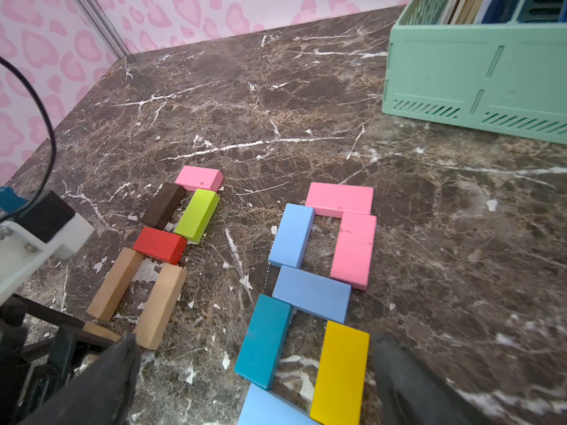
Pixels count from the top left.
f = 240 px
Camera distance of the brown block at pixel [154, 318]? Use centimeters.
23.9

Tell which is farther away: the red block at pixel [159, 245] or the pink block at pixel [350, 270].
red block

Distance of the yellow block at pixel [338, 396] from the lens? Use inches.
6.5

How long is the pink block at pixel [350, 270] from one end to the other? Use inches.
2.4

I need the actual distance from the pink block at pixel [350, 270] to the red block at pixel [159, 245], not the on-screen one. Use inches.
8.1

